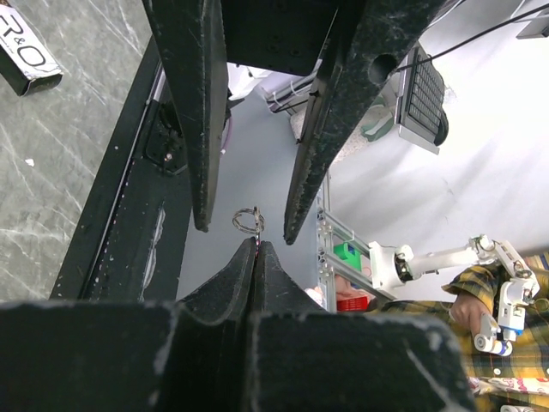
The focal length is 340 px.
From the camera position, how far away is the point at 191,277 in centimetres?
51.9

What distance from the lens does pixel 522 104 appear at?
3.331 feet

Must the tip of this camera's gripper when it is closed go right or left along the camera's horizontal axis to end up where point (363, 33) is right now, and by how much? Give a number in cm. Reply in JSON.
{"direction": "right", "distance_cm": 3.0}

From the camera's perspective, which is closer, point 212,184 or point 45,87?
point 212,184

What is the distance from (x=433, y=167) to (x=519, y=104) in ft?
1.118

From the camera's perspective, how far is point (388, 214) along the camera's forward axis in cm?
150.1

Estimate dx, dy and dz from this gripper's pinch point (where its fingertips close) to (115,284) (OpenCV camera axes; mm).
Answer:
(-195, 80, 276)

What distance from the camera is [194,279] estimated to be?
0.522m

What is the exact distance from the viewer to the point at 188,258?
1.724 ft

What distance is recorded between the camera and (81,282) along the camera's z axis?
0.400 m

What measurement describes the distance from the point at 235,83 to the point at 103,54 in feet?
0.751

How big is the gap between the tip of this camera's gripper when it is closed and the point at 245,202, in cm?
53.3

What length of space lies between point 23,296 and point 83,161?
0.180m

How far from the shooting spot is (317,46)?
0.134 m

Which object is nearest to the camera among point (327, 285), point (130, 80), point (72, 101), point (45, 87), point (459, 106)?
point (45, 87)

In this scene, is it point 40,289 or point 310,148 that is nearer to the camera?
point 310,148

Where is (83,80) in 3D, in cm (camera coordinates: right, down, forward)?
(-27.3, -18.4, 47.7)

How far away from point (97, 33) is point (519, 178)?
1.435m

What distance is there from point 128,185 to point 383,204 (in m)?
1.186

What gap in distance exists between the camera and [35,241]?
372 millimetres

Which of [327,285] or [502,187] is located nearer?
[327,285]

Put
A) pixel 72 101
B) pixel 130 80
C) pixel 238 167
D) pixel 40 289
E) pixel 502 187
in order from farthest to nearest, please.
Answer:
pixel 502 187, pixel 238 167, pixel 130 80, pixel 72 101, pixel 40 289

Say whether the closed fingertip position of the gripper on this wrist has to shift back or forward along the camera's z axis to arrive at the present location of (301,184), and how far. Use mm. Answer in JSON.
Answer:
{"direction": "back", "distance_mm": 25}

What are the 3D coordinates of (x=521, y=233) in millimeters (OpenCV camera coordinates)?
(1120, 112, 1496)

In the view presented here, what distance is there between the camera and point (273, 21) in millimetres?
122

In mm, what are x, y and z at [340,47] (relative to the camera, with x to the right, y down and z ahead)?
(19, -47, 97)

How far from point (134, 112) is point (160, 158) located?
0.277ft
